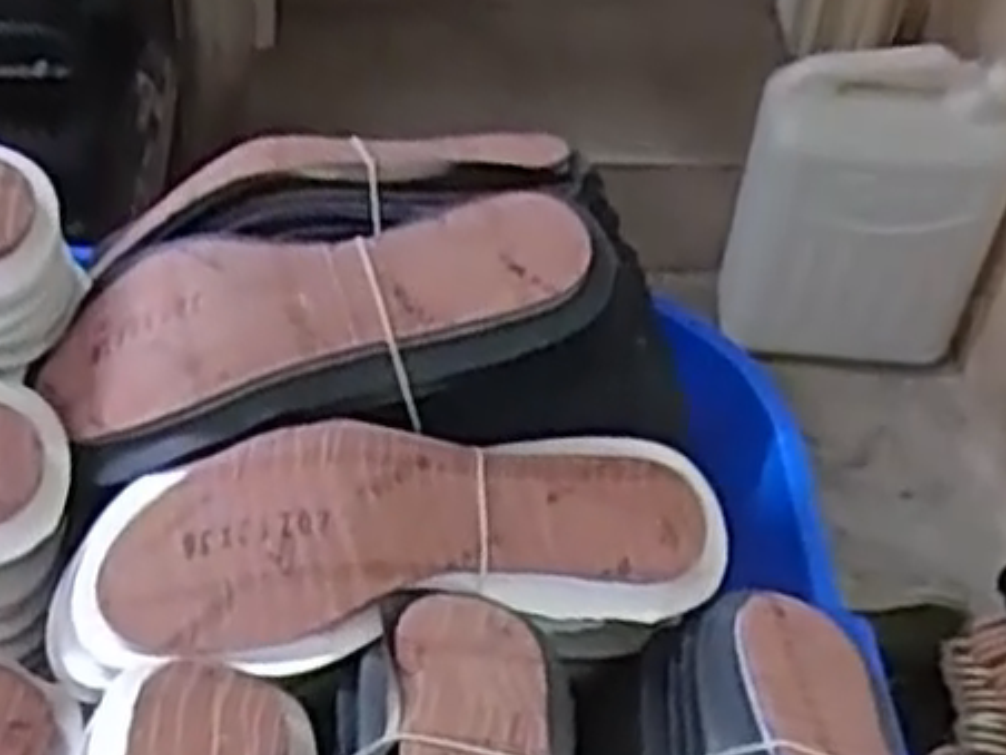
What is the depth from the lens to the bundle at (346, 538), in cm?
54.4
